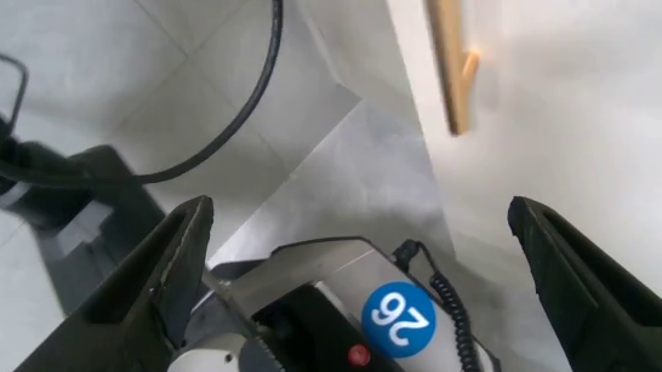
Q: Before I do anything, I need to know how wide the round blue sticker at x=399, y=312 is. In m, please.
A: Approximately 0.131m.
